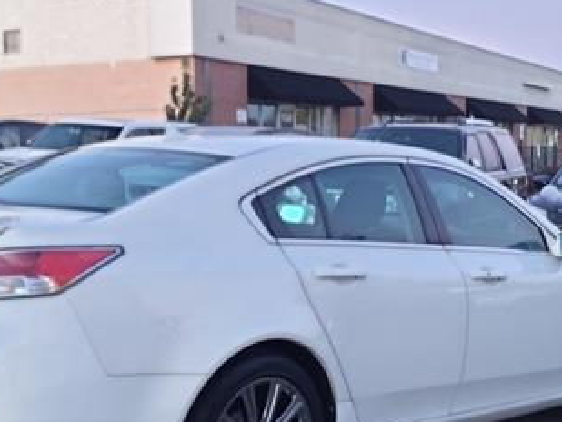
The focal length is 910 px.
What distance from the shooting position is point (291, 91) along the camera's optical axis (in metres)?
32.6

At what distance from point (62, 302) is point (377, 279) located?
1.44m

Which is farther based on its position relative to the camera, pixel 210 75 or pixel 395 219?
pixel 210 75

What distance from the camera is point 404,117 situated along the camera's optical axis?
42.1 metres

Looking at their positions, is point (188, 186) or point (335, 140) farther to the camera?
point (335, 140)

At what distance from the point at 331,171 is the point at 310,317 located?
76 centimetres

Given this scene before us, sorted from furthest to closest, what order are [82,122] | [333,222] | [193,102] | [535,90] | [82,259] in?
[535,90]
[193,102]
[82,122]
[333,222]
[82,259]

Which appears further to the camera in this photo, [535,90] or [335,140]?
[535,90]

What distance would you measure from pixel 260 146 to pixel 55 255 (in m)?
1.25

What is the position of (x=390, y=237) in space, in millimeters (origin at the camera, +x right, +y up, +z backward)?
(494, -120, -4152)

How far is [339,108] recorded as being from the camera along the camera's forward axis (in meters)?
37.2

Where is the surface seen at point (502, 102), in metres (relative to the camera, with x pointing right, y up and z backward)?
(13.15, 6.42, -54.72)

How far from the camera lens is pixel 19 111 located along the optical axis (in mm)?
31851

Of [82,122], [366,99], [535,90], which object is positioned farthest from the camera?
[535,90]

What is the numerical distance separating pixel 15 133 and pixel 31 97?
1516 cm

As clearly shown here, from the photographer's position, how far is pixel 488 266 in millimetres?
4471

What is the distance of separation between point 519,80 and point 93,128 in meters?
47.5

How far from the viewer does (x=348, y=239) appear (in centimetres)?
394

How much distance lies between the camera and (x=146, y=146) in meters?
4.34

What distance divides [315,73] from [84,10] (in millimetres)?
9647

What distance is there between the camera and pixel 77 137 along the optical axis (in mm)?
14106

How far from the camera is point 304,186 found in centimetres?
393

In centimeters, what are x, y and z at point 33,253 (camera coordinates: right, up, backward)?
(-86, -15, -311)
